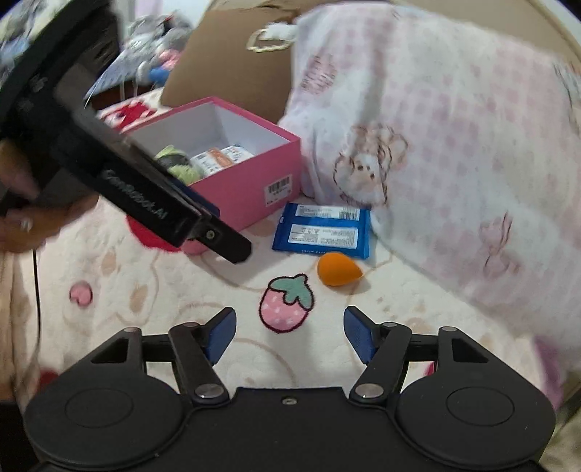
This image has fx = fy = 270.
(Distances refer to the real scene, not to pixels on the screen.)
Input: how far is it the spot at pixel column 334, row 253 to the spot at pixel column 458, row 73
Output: About 288 mm.
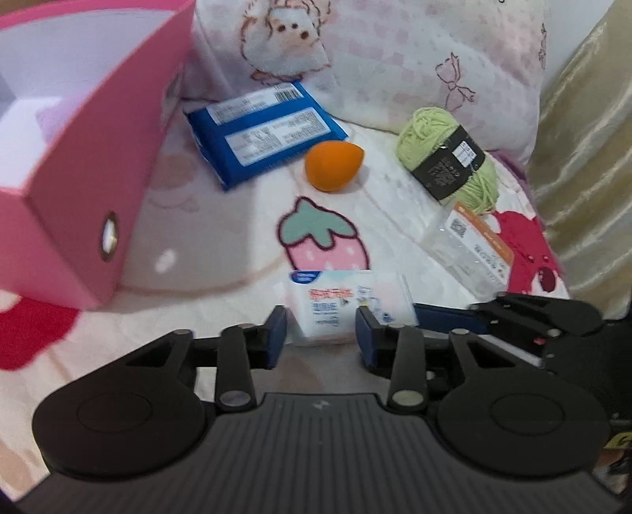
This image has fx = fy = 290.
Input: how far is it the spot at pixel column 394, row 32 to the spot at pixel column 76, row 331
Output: About 365 mm.
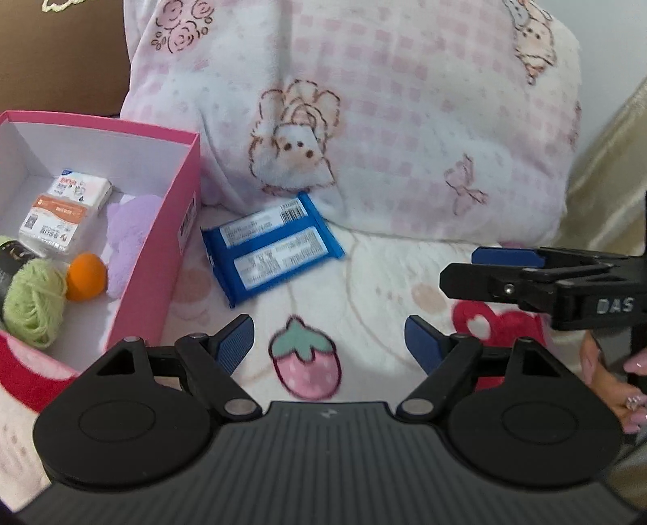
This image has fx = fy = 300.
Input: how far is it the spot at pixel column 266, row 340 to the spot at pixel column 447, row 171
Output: About 270 mm.
